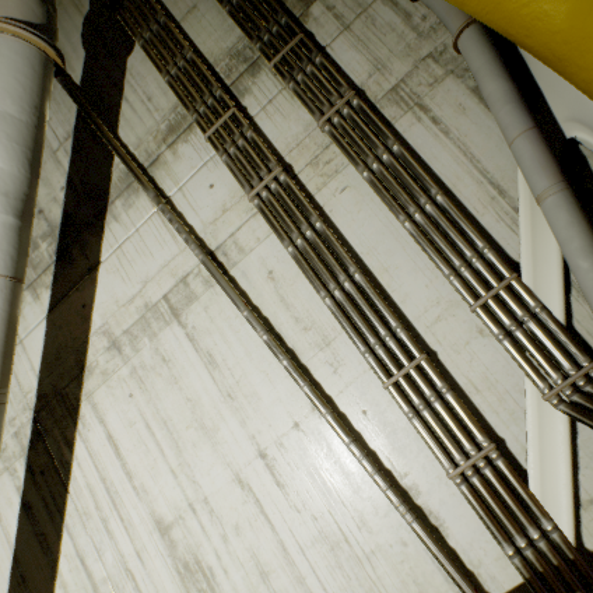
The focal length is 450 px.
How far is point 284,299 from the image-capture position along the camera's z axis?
4160mm

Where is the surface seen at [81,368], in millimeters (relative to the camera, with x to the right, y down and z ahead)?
(-2220, 790, 5013)

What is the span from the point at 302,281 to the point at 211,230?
1.14 metres

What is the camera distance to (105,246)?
17.0 feet

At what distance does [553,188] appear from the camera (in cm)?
300

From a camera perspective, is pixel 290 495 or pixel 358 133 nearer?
pixel 290 495

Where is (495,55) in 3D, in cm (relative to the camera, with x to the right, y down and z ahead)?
(151, -179, 338)

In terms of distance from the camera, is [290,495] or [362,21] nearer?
[290,495]

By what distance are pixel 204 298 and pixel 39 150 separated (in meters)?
1.85

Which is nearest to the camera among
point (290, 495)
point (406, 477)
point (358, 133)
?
point (406, 477)

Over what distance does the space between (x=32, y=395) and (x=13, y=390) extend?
0.99 feet

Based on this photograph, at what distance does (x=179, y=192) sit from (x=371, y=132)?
6.81ft

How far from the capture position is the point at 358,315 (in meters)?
3.68

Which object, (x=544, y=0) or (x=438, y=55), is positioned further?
(x=438, y=55)

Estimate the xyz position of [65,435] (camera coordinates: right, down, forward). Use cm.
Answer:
(-239, 149, 494)

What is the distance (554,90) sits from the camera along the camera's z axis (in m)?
3.41

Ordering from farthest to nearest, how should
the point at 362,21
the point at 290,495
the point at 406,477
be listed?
the point at 362,21
the point at 290,495
the point at 406,477

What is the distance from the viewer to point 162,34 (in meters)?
5.21

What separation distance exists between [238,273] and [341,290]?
1124 millimetres

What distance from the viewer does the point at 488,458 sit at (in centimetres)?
315

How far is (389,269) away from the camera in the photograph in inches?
149

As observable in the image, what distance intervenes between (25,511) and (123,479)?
133 centimetres

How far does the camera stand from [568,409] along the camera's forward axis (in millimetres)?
2867
